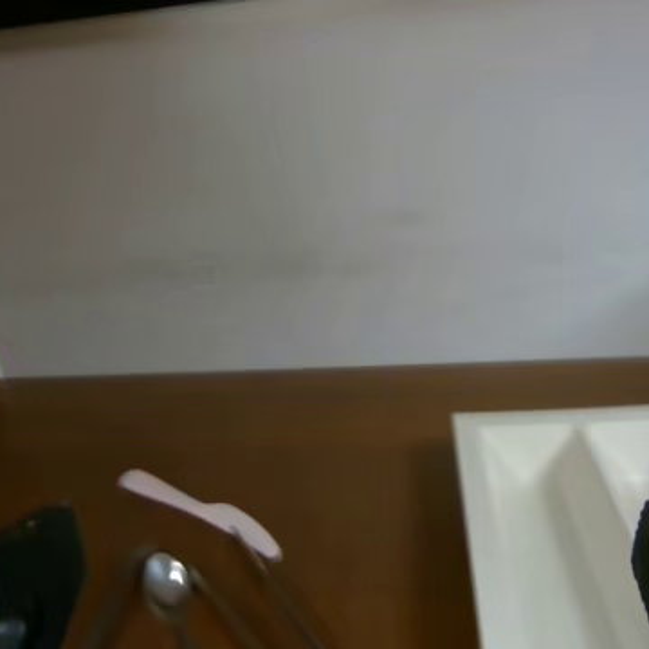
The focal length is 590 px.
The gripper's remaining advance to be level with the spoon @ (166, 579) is 191 mm.
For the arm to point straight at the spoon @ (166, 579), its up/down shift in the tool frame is 237 mm down.
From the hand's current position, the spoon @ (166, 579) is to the left.
